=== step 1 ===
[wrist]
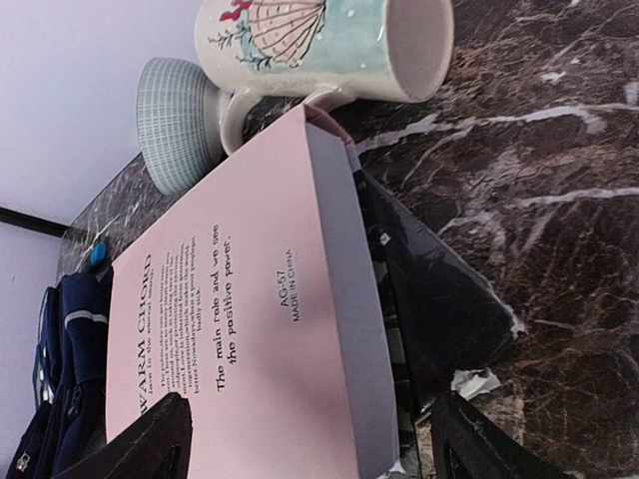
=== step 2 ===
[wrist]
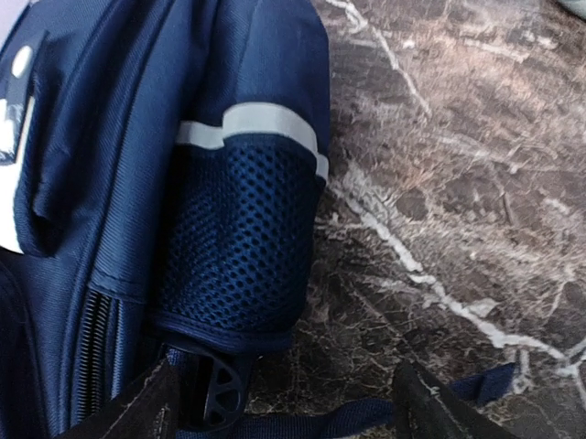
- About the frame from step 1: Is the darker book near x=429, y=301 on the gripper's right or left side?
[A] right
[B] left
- [A] right
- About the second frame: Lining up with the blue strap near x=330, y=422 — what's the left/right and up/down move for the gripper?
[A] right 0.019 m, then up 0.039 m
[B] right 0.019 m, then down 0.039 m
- [B] right 0.019 m, then down 0.039 m
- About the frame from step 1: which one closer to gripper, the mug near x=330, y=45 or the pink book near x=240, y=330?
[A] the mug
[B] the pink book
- [B] the pink book
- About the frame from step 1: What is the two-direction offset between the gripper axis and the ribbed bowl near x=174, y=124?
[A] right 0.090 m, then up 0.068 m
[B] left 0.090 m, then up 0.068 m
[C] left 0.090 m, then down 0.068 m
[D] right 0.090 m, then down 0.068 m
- [B] left 0.090 m, then up 0.068 m
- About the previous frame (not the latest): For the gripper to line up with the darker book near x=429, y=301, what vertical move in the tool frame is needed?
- Up 0.012 m.
